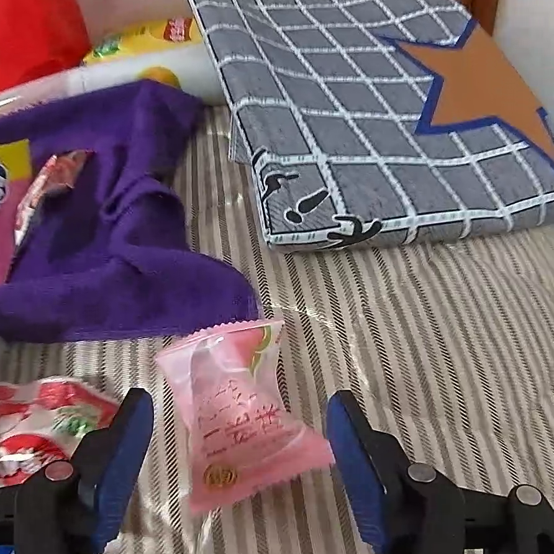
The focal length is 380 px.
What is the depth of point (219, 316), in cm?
16.9
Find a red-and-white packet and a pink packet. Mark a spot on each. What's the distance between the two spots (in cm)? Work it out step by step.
Red-and-white packet: at (46, 418), depth ≈ 13.0 cm
Pink packet: at (239, 425), depth ≈ 10.0 cm
Difference across the image ≈ 7.6 cm
Depth difference = 13.0 - 10.0 = 3.0 cm
Distance = √(difference across the image² + depth difference²) = √(7.6² + 3.0²) = 8.2 cm
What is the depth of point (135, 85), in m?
0.258
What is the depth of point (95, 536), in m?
0.060
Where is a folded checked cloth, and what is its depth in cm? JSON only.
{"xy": [388, 114], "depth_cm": 21.9}
